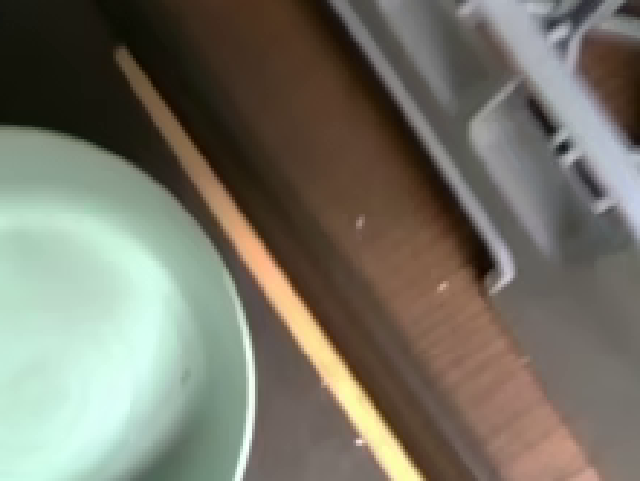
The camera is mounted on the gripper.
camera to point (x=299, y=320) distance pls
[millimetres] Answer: About 265 millimetres from the camera.
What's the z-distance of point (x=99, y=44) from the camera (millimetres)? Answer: Its depth is about 272 millimetres.
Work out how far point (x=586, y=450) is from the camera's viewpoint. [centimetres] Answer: 26.7 centimetres or so.
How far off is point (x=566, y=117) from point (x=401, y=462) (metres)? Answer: Around 0.122 metres.
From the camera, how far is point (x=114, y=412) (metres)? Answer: Roughly 0.258 metres from the viewpoint.
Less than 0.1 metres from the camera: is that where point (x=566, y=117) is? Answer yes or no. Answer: No
